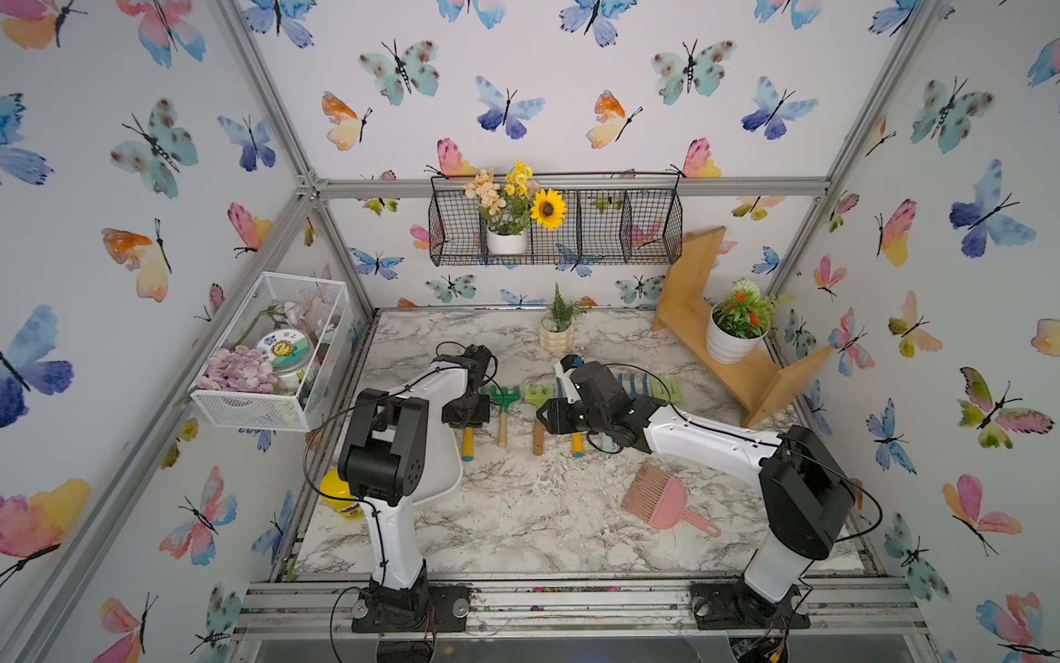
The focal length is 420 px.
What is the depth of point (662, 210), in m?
0.975
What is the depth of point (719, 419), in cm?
100.8
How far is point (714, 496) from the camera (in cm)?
88.8
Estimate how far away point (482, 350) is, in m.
0.853
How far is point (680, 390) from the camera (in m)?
1.059
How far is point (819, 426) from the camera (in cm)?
103.8
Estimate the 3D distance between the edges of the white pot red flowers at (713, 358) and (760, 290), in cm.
18.3
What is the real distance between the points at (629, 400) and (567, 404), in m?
0.130
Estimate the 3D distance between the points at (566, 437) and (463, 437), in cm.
23.9
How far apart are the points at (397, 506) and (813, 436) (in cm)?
52.3
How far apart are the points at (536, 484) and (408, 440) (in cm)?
44.7
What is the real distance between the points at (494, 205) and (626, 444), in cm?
54.3
